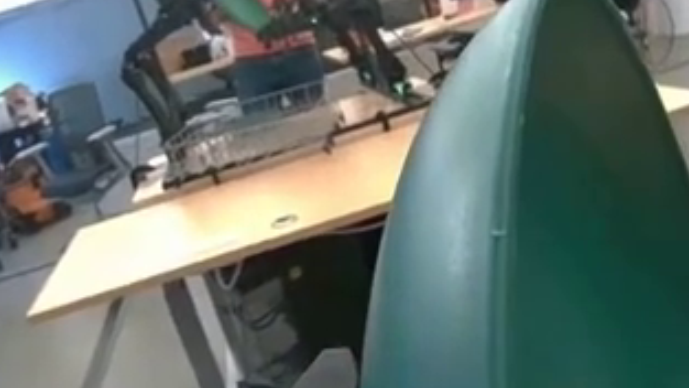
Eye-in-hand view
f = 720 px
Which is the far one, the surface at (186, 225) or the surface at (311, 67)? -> surface at (311, 67)
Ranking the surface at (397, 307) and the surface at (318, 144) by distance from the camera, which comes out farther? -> surface at (318, 144)
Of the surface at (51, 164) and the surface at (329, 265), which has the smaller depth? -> surface at (329, 265)
